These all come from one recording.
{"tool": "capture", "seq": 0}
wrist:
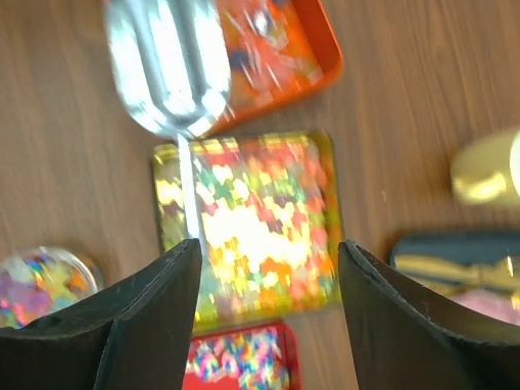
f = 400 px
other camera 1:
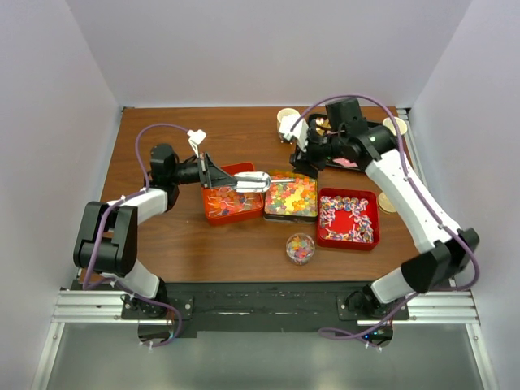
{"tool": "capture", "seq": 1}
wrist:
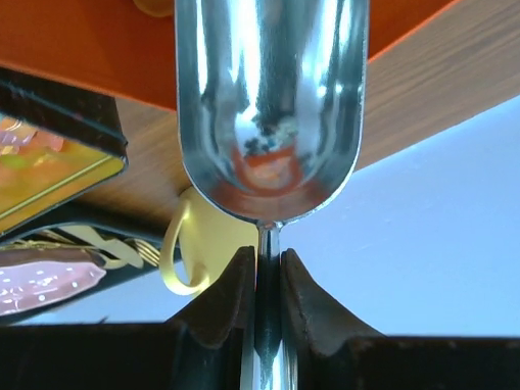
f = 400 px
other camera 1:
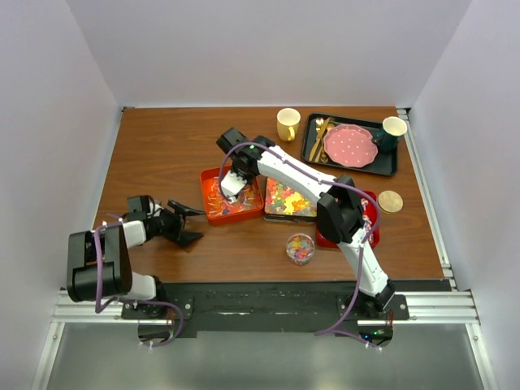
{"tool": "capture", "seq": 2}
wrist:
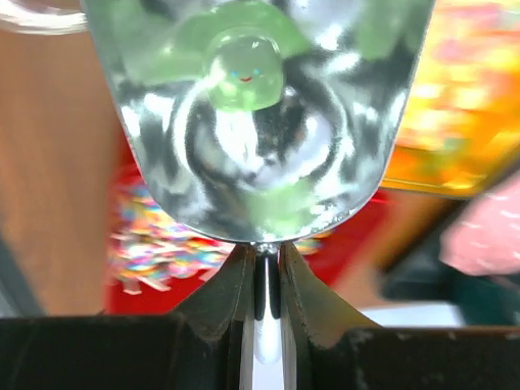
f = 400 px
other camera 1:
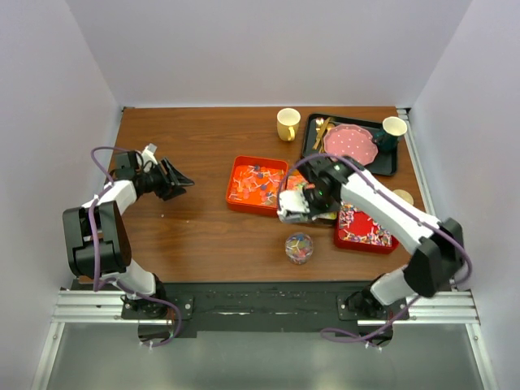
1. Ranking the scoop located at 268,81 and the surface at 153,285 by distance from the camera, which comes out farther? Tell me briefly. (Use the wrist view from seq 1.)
The surface at 153,285 is further.
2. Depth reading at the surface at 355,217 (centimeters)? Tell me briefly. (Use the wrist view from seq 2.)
Around 29.9 cm.
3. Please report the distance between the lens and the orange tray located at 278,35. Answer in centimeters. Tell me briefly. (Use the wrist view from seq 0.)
Maybe 42.4 cm.
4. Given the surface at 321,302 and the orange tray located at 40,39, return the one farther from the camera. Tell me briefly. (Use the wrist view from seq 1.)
Looks like the orange tray located at 40,39.
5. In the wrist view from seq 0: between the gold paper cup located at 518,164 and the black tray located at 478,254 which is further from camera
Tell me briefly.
The black tray is further away.
